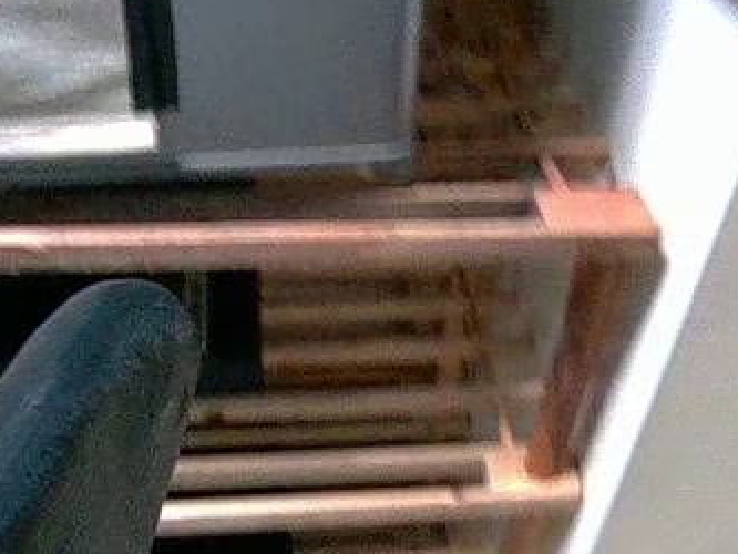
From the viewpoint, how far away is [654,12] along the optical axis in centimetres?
37.3

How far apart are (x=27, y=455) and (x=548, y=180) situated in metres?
0.35

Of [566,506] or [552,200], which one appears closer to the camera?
[552,200]

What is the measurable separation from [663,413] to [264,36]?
0.789 ft

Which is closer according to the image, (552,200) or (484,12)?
(552,200)

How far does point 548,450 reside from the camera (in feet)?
1.58

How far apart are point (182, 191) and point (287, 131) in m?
0.05

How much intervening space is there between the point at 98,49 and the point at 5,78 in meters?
0.04

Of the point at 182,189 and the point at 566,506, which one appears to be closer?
the point at 182,189

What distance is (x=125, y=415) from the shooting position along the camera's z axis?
3.18 inches

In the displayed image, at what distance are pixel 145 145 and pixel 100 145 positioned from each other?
0.02 metres

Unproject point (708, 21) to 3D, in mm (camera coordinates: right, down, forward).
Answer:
(126, -95, 327)

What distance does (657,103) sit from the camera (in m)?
0.37

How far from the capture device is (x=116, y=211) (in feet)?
1.19

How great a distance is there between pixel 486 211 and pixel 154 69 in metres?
0.15

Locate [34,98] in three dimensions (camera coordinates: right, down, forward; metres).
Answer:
(-0.120, -0.064, 0.326)

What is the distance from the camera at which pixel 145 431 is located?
87 mm

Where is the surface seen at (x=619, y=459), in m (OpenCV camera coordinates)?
(0.123, 0.090, 0.437)

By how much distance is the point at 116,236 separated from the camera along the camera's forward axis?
1.143 feet

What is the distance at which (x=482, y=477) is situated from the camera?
0.52 metres

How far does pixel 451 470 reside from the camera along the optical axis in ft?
1.74
